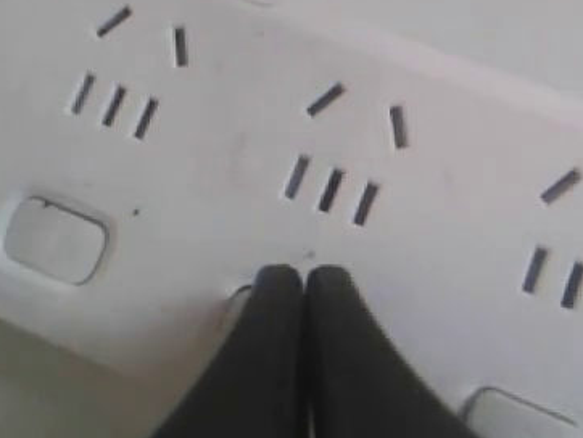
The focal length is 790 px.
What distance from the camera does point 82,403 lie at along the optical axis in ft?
0.47

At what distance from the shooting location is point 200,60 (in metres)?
0.12

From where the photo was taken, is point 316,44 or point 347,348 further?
point 316,44

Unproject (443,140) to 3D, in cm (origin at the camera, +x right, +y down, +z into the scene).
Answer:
(2.3, -1.2, 11.9)

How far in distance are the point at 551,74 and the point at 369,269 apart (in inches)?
3.06

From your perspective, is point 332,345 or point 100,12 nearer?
point 332,345

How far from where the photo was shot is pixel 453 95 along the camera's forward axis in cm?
12.0

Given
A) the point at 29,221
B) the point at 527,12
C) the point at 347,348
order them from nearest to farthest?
the point at 347,348 → the point at 29,221 → the point at 527,12

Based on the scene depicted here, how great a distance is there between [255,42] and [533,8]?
79 millimetres

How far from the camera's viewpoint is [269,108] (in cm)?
12.0

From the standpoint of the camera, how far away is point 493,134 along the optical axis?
0.390 ft

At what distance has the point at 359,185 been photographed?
11.8 centimetres

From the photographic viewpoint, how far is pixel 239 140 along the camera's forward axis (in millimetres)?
119

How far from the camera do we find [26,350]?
0.474 feet

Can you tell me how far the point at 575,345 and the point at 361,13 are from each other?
0.09 metres

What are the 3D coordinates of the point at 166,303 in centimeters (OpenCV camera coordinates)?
(-1.8, 1.2, 11.5)

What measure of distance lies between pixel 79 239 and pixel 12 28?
0.119 ft

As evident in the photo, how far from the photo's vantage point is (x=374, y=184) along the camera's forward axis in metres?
0.12

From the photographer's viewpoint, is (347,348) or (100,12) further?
(100,12)

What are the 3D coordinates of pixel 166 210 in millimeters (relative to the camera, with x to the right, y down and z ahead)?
(-18, -1, 118)

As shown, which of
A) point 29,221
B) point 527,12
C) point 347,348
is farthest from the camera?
point 527,12

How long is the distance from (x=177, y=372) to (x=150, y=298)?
11 millimetres

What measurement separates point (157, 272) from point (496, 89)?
5.8 cm
